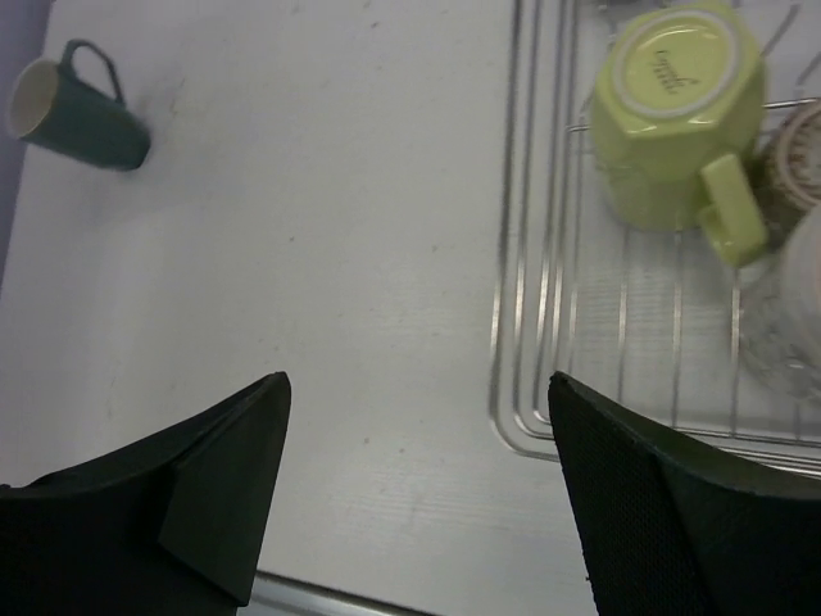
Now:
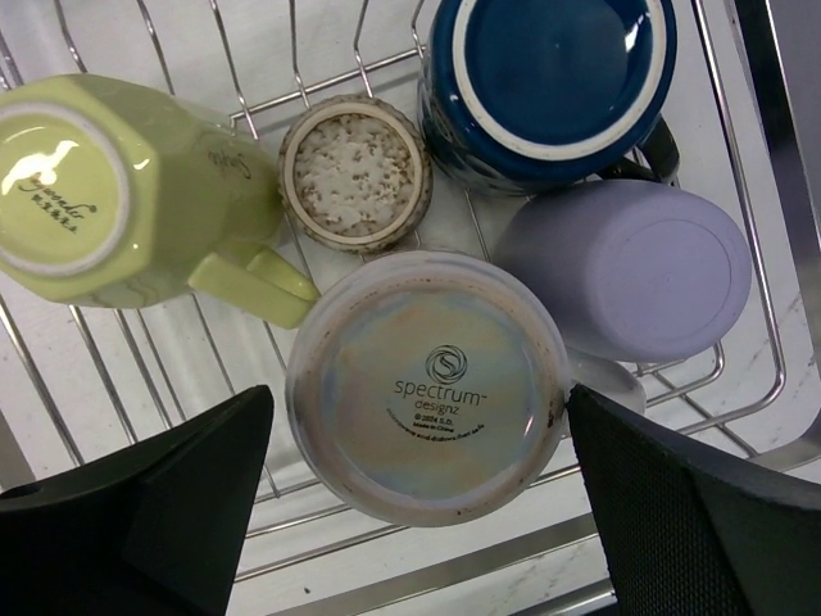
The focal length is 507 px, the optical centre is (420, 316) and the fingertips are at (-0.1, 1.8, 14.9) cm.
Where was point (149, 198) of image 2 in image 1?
[744, 79]
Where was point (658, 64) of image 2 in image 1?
out of view
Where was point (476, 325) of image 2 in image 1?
out of view
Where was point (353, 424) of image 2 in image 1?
out of view
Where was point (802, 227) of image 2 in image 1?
out of view
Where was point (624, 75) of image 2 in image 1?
out of view
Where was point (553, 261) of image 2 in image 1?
out of view
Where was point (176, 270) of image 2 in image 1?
[713, 148]
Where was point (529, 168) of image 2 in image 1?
out of view
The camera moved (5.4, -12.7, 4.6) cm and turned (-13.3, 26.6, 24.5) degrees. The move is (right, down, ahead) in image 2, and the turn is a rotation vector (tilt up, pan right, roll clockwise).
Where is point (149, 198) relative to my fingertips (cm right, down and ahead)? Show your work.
Same point in image 1: (744, 79)
Lens distortion: small
With the camera's turn undone = (744, 79) rotated by (13.3, -26.6, -24.5) degrees = (356, -113)
Shift in y = -113 - 198 = -311 px
Pixels from centre = -113 - 316 = -429 px
Depth = (focal length · move down - pixels from centre · move ahead) / shift = (507 · (-12.7) - (-429) · 4.6) / (-311) = (-6438.9 - (-1973.4)) / (-311) = -4465.5 / (-311) = 14.4 cm
Right of the camera = (x - centre x) · depth / focal length = (149 - 420) · 14.4 / 507 = -7.7 cm
Down from the camera = (y - centre y) · depth / focal length = (198 - 316) · 14.4 / 507 = -3.4 cm
Offset = (right, down, depth) - fingertips = (-7.7, -3.4, 14.4) - (-0.1, 1.8, 14.9) = (-7.6, -5.2, -0.5) cm
Would the fingertips close on that exact spot? no
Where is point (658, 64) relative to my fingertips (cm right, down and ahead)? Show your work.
Same point in image 1: out of view, so can't triangulate
Estimated depth ≈ 16.2 cm
Right of the camera ≈ 7.7 cm
Down from the camera ≈ -8.2 cm
Offset = (right, down, depth) - fingertips = (7.7, -8.2, 16.2) - (-0.1, 1.8, 14.9) = (7.8, -10.0, 1.3) cm
Would the fingertips close on that exact spot? no
